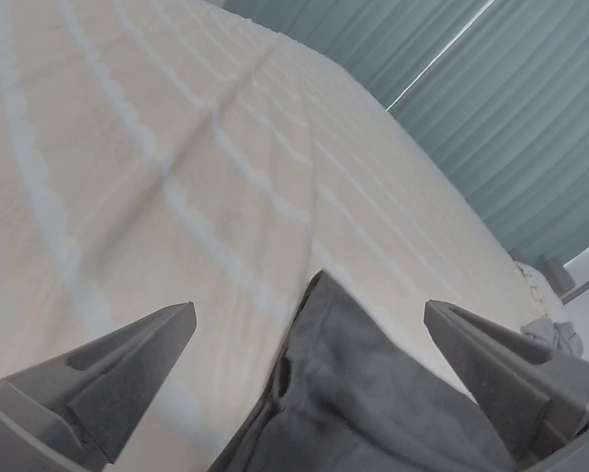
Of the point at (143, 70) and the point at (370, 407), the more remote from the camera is the point at (143, 70).
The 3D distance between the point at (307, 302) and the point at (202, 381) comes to 7.3 cm.
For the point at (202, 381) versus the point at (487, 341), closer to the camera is the point at (487, 341).
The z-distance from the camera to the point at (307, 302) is 15.4 cm.
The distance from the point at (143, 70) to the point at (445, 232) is 58.6 cm.
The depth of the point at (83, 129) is 11.9 cm.
